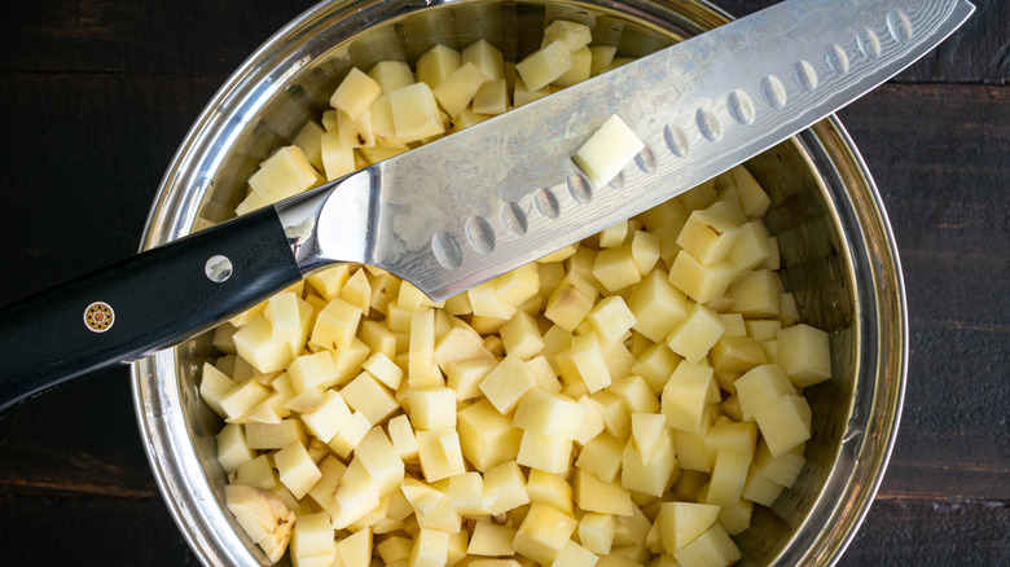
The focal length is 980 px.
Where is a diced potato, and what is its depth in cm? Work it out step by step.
Location: (607, 150)
Opposite edges: (585, 174), (628, 128)
Size in the image = √((628 - 585)² + (174 - 128)²) = 63 px
Actual size ≈ 1.8 cm
Depth = focal length × actual size / size in the image = 980 × 1.8 / 63 = 28.0 cm
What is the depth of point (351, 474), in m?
0.307
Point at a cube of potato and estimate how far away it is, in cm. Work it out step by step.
Location: (657, 306)
Opposite edges: (654, 271), (659, 341)
Size in the image = √((659 - 654)² + (341 - 271)²) = 70 px
Actual size ≈ 2.3 cm
Depth = focal length × actual size / size in the image = 980 × 2.3 / 70 = 32.2 cm
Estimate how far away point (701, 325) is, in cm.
31.0
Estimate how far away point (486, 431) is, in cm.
31.2
